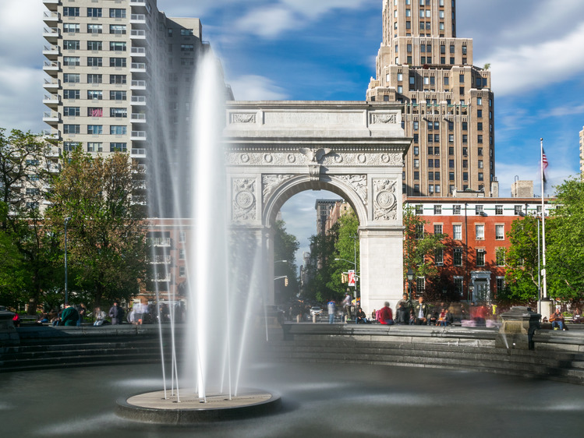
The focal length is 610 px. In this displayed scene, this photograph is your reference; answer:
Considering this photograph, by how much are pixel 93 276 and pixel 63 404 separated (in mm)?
26861

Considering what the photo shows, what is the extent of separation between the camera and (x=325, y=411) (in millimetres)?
11500

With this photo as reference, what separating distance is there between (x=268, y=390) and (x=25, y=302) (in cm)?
3381

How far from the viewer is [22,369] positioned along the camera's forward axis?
18191 mm

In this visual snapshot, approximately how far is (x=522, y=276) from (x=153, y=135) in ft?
133

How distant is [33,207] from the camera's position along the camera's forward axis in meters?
41.2

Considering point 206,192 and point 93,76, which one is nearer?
point 206,192

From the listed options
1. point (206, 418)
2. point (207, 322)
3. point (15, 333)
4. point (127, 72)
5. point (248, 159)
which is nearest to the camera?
point (206, 418)

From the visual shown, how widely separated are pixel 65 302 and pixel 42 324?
14.2 metres

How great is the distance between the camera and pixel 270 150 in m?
32.9

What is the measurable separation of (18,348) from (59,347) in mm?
1178

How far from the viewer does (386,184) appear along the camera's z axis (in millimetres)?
32463

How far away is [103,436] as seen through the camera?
32.2 ft

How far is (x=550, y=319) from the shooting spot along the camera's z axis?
26.4m

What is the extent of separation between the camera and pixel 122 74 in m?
74.7

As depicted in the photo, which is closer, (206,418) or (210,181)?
(206,418)

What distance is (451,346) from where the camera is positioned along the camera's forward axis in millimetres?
19513

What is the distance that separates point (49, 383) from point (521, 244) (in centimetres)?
4940

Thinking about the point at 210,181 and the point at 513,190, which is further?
the point at 513,190

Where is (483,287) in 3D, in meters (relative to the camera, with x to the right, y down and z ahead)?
(19.88, 7.10, 62.94)

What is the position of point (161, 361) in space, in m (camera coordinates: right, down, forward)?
(-4.22, 4.59, 19.89)

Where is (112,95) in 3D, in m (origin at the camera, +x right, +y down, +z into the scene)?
(-21.63, -14.93, 74.72)

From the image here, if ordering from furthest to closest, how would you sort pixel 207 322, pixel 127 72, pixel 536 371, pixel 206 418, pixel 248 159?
pixel 127 72
pixel 248 159
pixel 536 371
pixel 207 322
pixel 206 418
